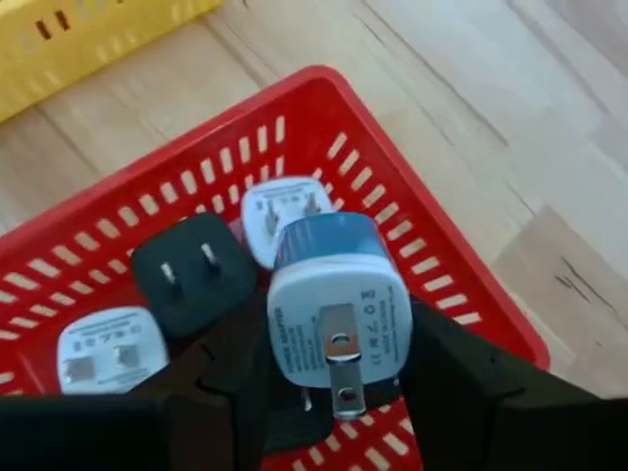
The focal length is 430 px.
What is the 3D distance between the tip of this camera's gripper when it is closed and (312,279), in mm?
25

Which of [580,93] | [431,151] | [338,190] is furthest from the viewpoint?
[580,93]

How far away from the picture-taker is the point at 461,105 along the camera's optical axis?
0.674 feet

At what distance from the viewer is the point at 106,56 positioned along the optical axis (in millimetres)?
171

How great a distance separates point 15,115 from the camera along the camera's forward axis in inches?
6.63

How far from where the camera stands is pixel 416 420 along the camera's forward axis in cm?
8.8

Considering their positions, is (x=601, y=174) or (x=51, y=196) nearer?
(x=51, y=196)

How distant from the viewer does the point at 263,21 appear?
19.8 cm

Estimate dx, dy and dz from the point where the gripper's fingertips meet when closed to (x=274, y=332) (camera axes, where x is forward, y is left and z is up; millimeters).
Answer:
(-19, 14, -2)

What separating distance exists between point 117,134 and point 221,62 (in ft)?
0.185

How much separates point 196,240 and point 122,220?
0.024 metres

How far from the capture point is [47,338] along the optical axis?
0.488ft

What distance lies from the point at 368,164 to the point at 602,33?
0.187 meters

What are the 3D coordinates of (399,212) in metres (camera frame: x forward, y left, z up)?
(0.135, -0.027, 0.007)

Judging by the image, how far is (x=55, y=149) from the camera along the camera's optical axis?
0.553 ft

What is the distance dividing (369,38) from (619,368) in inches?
7.33

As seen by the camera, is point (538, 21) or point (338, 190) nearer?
point (338, 190)

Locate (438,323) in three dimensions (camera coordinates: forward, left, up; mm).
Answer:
(86, -25, -18)

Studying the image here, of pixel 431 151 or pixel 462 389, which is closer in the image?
pixel 462 389

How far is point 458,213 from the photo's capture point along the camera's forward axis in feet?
0.630

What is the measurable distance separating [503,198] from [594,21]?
0.395 ft

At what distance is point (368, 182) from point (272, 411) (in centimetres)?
7.6

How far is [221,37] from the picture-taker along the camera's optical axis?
0.193 m

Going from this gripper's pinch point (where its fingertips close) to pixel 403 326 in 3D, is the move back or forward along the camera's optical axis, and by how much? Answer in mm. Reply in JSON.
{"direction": "back", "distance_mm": 20}

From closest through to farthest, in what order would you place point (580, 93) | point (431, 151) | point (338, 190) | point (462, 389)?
point (462, 389) < point (338, 190) < point (431, 151) < point (580, 93)

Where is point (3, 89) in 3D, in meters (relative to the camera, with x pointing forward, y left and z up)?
(0.147, 0.111, 0.052)

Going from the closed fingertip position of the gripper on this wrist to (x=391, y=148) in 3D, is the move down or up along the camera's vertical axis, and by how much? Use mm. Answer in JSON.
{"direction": "up", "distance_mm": 45}
